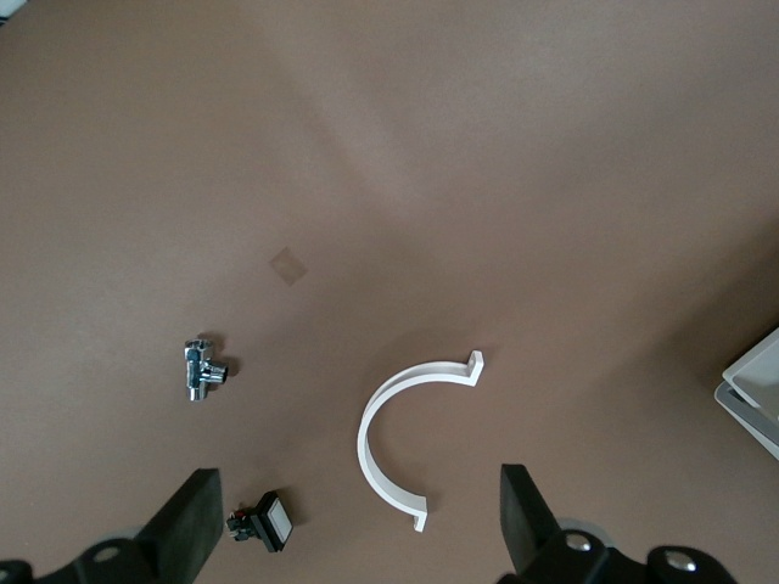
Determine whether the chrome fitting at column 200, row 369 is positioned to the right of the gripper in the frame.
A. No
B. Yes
A. No
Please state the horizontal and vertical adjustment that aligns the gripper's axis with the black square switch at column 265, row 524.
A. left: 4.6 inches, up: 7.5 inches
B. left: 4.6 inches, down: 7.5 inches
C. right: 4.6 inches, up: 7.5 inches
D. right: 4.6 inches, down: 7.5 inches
B. left: 4.6 inches, down: 7.5 inches
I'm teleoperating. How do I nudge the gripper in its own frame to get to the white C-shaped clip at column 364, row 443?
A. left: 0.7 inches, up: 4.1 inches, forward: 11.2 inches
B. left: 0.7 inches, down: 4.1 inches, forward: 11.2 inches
B. left: 0.7 inches, down: 4.1 inches, forward: 11.2 inches
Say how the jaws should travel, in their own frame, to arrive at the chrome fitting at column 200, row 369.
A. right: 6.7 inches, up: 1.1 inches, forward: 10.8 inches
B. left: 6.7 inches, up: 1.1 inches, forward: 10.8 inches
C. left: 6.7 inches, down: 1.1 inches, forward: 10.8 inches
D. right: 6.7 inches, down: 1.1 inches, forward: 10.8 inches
C. left: 6.7 inches, down: 1.1 inches, forward: 10.8 inches
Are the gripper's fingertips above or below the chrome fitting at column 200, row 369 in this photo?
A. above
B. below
B. below
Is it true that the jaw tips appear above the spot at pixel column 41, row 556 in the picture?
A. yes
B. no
A. yes
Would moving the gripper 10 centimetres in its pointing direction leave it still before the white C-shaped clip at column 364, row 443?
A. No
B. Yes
B. Yes
